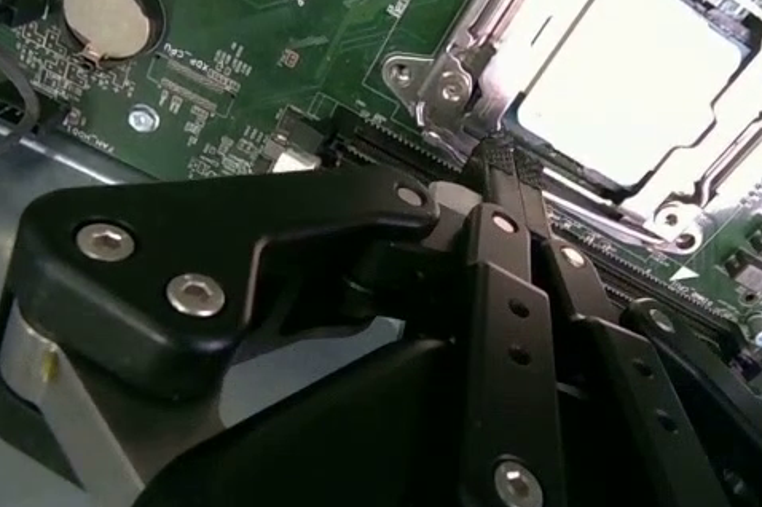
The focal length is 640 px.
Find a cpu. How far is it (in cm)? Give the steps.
Location: (644, 77)
Edge pixels: (581, 164), (686, 6)
Apparent size = sqrt((686 - 581)^2 + (164 - 6)^2) = 190 px
Physical size ≈ 4.4 cm
Distance from the camera = focal length * physical size / apparent size = 640 * 4.4 / 190 = 14.8 cm
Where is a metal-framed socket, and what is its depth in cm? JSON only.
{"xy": [469, 66], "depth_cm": 15.2}
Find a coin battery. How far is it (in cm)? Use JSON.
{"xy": [110, 18], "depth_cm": 14.7}
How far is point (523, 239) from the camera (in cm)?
11.6
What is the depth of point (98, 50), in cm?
15.1
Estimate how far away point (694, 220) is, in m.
0.178
